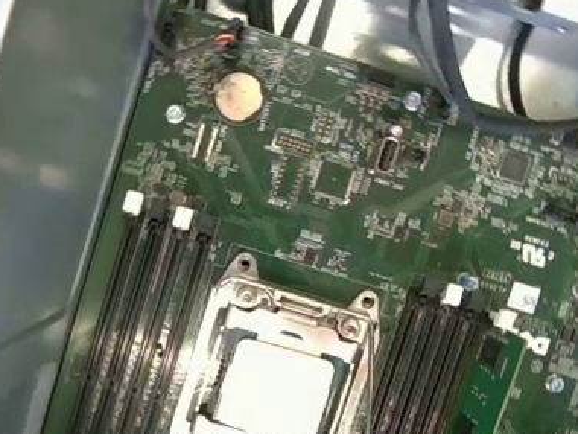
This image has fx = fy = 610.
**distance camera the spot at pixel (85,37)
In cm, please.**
18.0 cm

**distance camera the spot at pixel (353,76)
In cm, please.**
26.0 cm

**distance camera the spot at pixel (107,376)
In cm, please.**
25.4 cm

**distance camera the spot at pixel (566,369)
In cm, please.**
26.9 cm

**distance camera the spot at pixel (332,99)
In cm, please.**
26.0 cm

